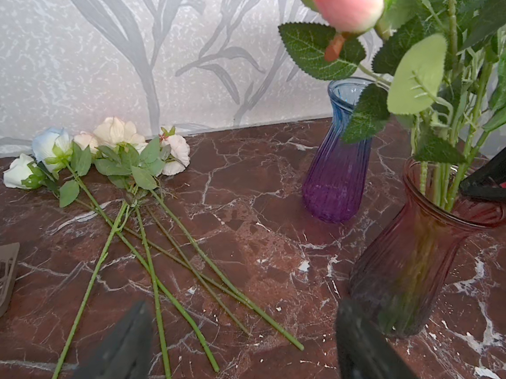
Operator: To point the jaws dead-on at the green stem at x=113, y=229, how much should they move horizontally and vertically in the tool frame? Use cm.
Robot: 20 centimetres to the left; 23 centimetres down
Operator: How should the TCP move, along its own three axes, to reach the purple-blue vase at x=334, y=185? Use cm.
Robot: 15 centimetres to the right; 18 centimetres down; 34 centimetres forward
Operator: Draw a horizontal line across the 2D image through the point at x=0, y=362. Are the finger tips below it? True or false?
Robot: false
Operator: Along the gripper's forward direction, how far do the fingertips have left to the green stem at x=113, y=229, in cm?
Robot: 31 centimetres
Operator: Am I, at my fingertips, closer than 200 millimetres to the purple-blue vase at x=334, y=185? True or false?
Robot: false
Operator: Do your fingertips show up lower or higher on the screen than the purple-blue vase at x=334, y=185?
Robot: lower
